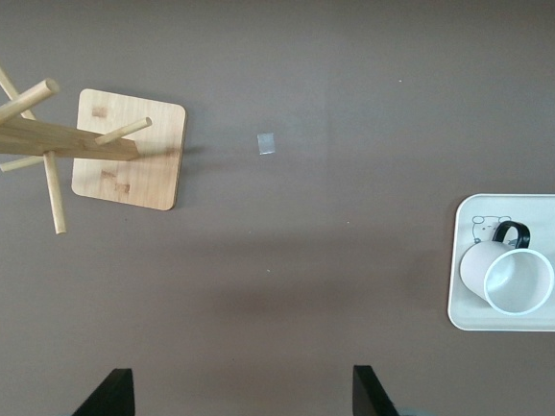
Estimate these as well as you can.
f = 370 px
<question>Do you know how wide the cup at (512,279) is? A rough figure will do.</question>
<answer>10 centimetres</answer>
